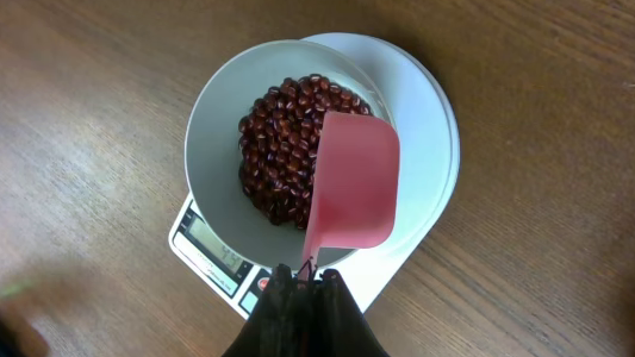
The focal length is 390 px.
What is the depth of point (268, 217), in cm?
24.3
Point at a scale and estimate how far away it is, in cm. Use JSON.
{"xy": [236, 277], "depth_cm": 28.9}
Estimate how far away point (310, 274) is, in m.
0.088
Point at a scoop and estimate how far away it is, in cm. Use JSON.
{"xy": [353, 211], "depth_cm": 11.5}
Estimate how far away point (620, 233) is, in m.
0.225
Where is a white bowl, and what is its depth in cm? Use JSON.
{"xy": [267, 243], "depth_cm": 22.4}
